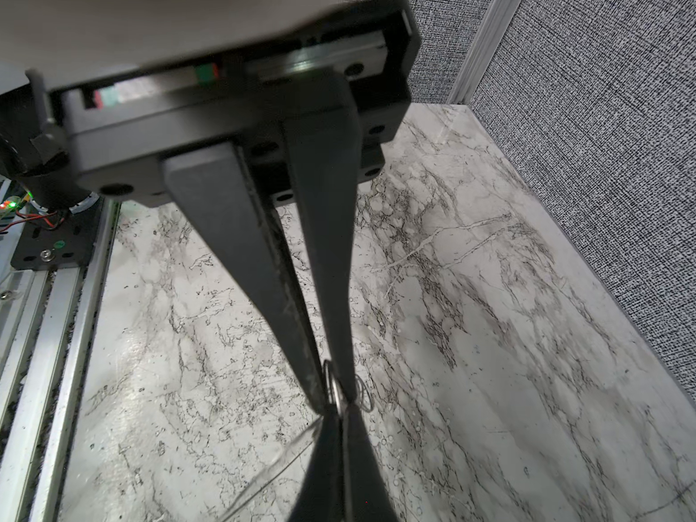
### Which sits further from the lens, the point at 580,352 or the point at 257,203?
point at 580,352

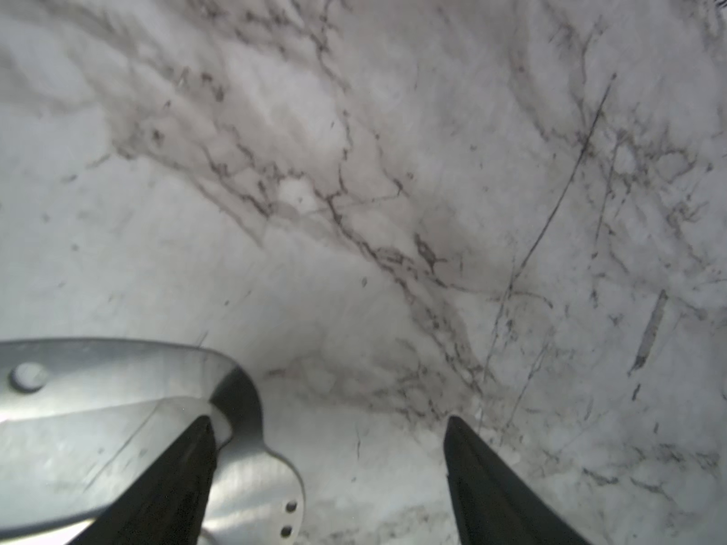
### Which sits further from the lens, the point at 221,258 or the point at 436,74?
point at 436,74

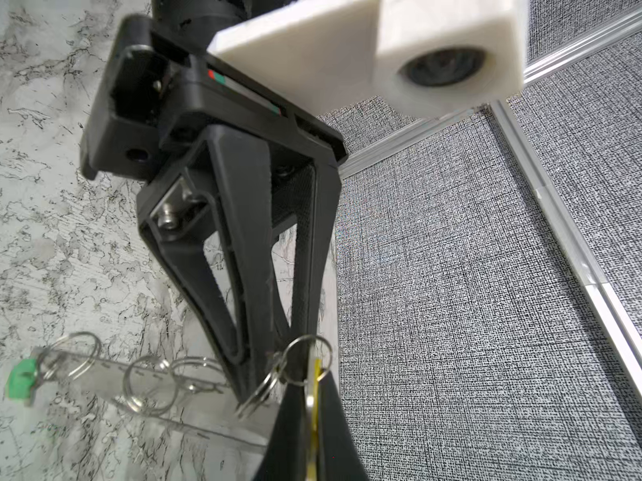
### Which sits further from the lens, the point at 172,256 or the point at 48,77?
point at 48,77

